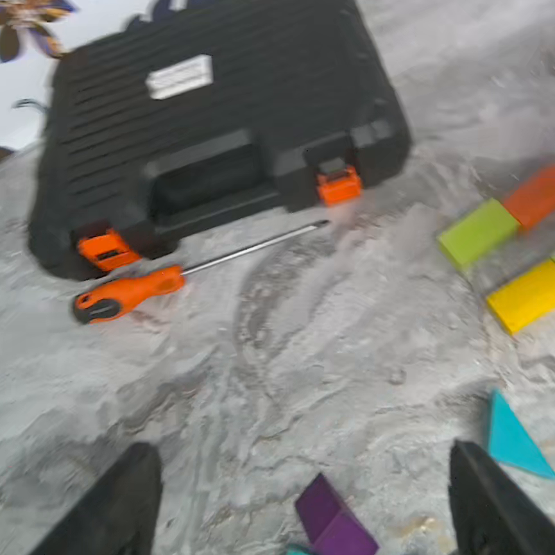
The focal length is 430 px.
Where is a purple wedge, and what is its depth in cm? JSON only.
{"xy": [333, 526], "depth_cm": 28.5}
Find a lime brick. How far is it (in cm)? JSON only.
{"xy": [478, 231], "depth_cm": 36.8}
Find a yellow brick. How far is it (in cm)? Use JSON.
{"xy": [531, 295], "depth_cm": 33.4}
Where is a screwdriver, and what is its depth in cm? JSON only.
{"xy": [131, 293], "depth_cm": 41.1}
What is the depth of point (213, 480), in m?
0.34
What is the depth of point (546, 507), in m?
0.28
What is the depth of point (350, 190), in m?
0.39
